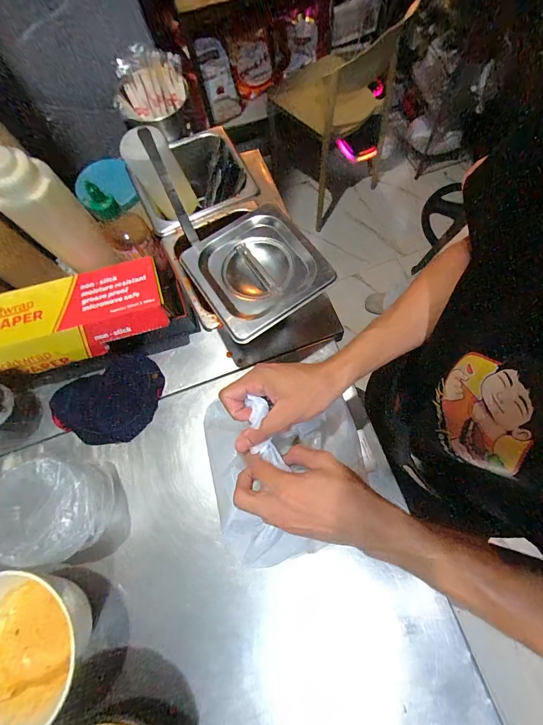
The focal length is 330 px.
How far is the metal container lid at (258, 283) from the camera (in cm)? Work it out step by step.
Endpoints: (208, 304), (305, 237)
True size ≈ 16.6 cm
Size in pixels = √((305 − 208)² + (304 − 237)²) = 118 px
Distance from the camera = focal length × true size / size in pixels = 330 × 16.6 / 118 = 46.4 cm
